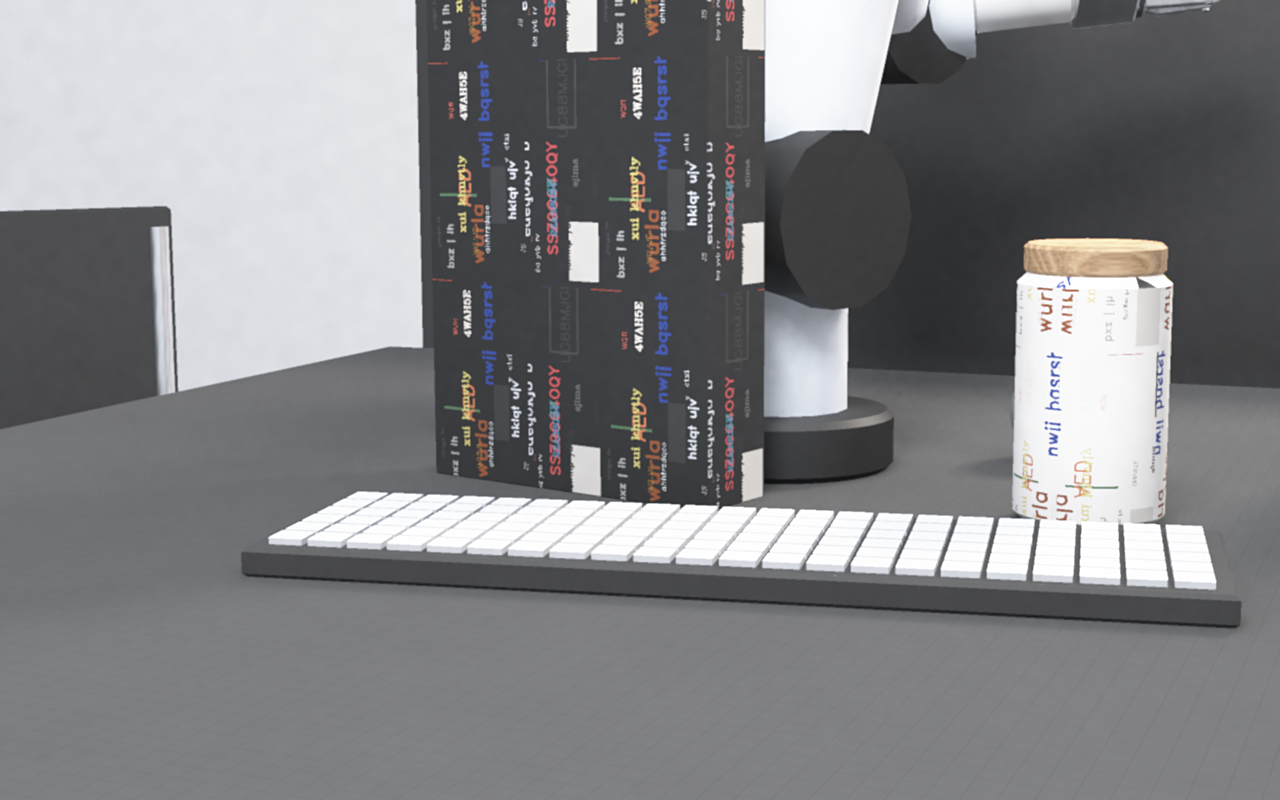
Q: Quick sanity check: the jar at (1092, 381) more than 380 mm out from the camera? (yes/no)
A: yes
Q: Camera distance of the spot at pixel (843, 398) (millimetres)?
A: 1135 mm
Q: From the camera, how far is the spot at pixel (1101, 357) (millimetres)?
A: 939 mm
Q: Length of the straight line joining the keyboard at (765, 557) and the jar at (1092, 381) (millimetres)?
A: 211 mm
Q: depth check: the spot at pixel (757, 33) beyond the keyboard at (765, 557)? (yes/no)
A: yes
